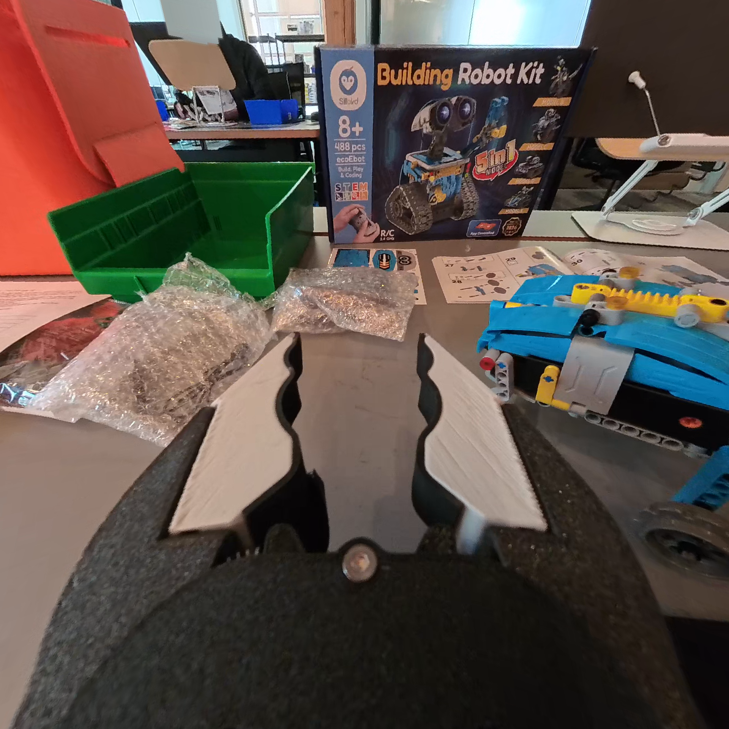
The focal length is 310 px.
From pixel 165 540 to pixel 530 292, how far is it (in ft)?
0.671

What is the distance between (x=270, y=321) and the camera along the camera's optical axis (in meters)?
0.303

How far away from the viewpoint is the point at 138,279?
1.013 ft

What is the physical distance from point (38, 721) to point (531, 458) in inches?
3.65

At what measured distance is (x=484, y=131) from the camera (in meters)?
0.403

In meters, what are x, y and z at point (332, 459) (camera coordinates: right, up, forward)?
(-0.022, -0.064, 0.207)

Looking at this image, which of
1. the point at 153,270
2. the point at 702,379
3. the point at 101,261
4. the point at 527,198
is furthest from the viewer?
the point at 527,198

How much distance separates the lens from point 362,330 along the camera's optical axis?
0.931ft

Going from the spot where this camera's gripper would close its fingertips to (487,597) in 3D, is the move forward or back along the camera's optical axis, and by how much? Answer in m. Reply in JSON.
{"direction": "back", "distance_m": 0.105}

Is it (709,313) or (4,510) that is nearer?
(709,313)

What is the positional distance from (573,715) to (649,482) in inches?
8.70

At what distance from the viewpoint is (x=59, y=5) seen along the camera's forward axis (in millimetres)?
298

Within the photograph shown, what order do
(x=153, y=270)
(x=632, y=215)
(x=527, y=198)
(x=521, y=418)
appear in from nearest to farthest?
(x=521, y=418) → (x=153, y=270) → (x=527, y=198) → (x=632, y=215)

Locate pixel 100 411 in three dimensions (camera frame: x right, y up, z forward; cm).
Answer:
(-17.9, -3.2, 20.7)

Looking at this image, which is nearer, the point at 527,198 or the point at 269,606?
the point at 269,606

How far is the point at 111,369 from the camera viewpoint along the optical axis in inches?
8.76

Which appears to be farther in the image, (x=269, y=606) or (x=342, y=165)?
(x=342, y=165)

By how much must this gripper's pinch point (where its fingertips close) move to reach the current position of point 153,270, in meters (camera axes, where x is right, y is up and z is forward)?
(-0.214, 0.081, 0.157)

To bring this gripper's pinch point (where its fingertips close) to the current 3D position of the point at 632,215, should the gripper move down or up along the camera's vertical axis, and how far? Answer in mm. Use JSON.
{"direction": "up", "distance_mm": 268}

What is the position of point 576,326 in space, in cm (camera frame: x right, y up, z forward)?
(10.3, 1.8, 14.9)

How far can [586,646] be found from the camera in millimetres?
43

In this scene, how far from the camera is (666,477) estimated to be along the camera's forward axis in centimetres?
19.4

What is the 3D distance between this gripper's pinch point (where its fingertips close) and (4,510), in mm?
240

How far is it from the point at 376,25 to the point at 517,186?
118.9 centimetres

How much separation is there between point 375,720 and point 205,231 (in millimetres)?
628

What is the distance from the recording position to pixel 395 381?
26.3 cm

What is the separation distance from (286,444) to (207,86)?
229.7 cm
